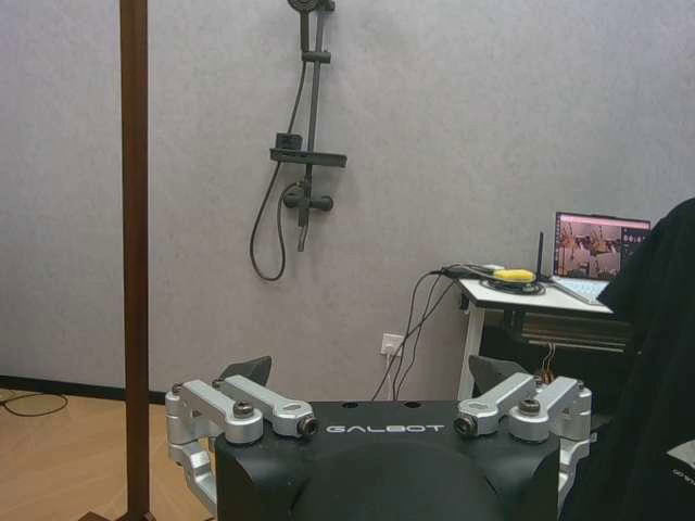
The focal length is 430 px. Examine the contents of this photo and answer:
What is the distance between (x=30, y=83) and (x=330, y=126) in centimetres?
120.1

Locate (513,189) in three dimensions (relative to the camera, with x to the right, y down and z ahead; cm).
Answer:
(63.3, -29.9, 166.0)

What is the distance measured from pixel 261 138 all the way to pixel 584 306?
4.175ft

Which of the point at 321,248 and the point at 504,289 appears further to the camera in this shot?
the point at 321,248

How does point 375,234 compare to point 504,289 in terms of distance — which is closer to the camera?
point 504,289

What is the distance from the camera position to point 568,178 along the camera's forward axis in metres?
1.64

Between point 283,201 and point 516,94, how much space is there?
0.96 m

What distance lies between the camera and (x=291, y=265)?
5.754ft

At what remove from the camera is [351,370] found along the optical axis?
1.82m

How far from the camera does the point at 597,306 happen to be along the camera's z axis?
1217mm

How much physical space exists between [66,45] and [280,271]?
47.56 inches

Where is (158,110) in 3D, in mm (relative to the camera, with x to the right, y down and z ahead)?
(-752, -612, 1665)

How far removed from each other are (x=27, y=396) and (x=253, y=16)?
6.109 ft

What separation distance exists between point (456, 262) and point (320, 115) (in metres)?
0.78

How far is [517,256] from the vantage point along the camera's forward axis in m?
1.71

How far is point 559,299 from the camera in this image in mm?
1308

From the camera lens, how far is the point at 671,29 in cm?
153.6

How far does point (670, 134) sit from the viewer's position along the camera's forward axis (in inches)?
62.84

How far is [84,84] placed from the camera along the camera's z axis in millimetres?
1667

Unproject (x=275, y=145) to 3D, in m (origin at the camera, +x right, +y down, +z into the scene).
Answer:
(-0.292, -0.470, 1.671)
